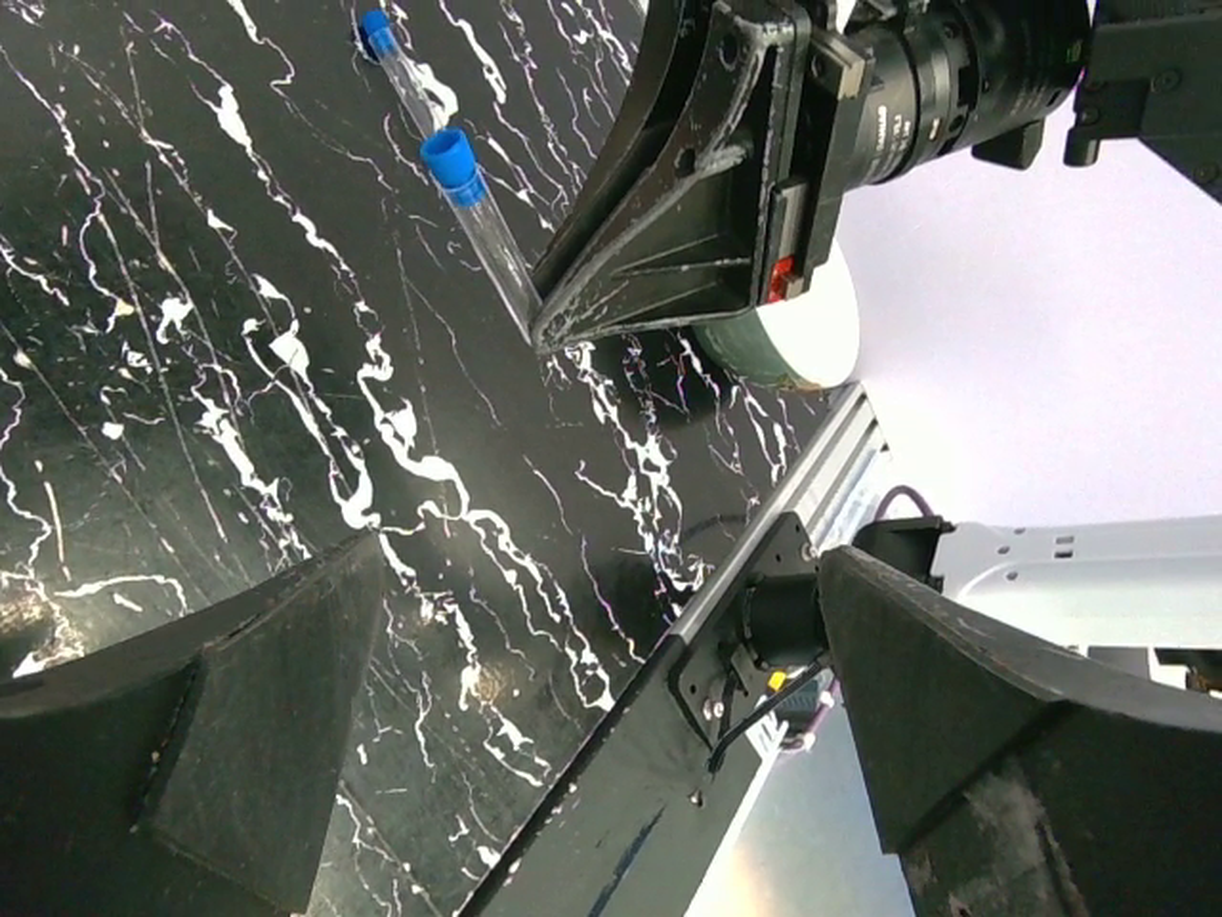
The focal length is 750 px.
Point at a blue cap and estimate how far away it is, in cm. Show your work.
Location: (447, 153)
Edges: (437, 132), (473, 203)
Apparent span = √((473 - 437)² + (203 - 132)²) = 80 px
Actual span ≈ 2.1 cm
Distance = focal length × actual span / apparent span = 750 × 2.1 / 80 = 19.7 cm
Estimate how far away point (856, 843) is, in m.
0.582
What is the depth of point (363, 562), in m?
0.135
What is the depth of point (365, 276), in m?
0.367
